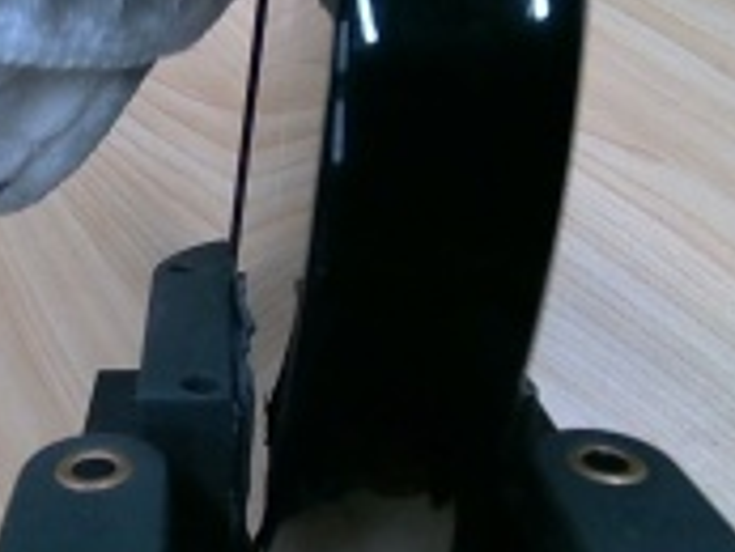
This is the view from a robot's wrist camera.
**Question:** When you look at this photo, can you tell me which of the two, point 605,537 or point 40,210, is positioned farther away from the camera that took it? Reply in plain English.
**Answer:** It would be point 40,210.

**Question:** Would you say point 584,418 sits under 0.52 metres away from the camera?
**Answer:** Yes.

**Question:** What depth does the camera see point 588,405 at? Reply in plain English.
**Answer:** Close to 0.272 metres.

